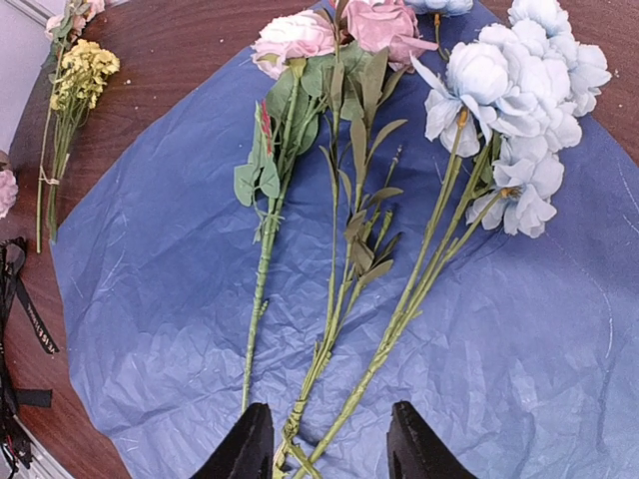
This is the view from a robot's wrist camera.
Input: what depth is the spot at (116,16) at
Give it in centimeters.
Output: 39.0 cm
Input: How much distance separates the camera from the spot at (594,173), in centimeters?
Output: 19.2 cm
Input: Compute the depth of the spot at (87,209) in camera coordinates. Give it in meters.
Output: 0.320 m
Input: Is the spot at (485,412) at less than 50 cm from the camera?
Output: yes
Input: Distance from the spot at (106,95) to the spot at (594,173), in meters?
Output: 0.524 m
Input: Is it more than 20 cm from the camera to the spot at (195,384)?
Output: yes
